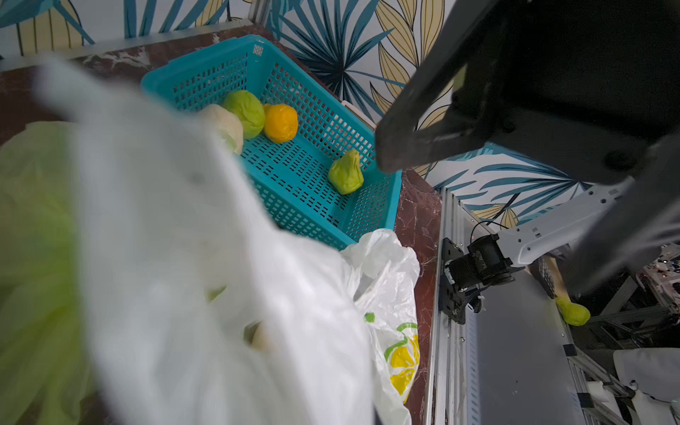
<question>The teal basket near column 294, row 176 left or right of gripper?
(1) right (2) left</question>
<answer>2</answer>
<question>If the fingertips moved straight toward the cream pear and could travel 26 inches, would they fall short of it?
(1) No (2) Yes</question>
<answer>1</answer>
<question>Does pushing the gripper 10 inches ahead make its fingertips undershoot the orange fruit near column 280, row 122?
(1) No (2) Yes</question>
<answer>2</answer>
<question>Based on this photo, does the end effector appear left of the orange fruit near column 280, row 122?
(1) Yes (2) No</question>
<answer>2</answer>
